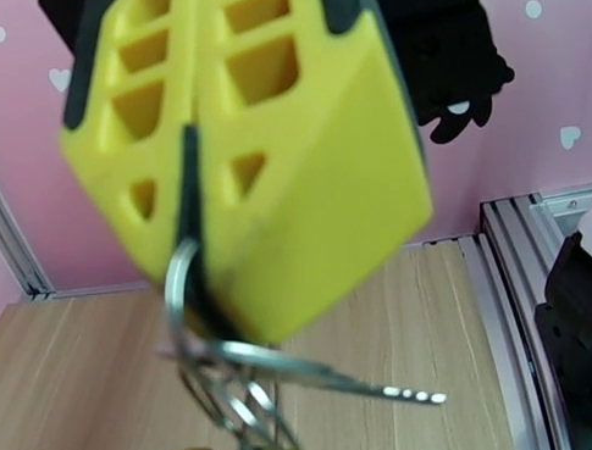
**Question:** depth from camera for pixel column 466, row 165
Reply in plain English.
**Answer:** The distance from the camera to pixel column 466, row 165 is 66.2 centimetres.

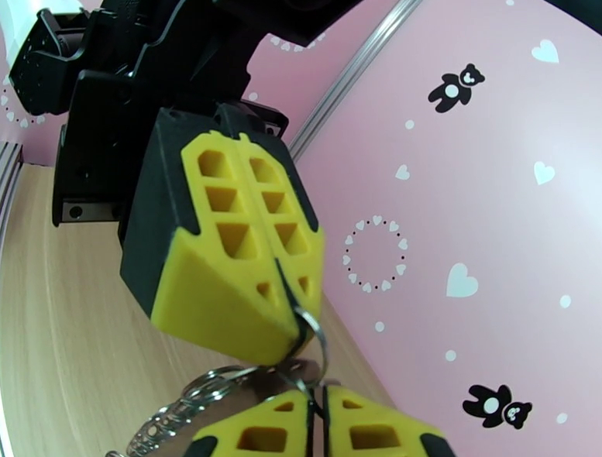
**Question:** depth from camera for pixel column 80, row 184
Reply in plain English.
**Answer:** The distance from the camera to pixel column 80, row 184 is 9.5 centimetres.

